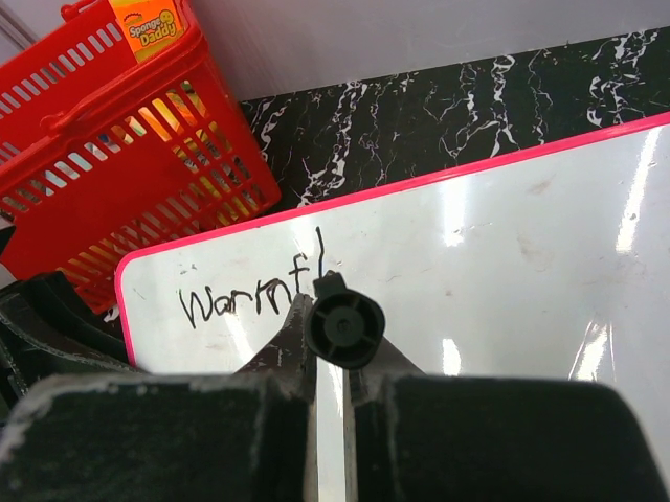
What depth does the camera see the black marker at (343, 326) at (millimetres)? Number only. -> 80
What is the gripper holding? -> It is holding a marker with a black end.
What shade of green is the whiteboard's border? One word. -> Pink
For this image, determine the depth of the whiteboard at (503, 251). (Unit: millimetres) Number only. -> 222
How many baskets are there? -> There is one basket.
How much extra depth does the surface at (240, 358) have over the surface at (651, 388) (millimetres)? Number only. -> 83
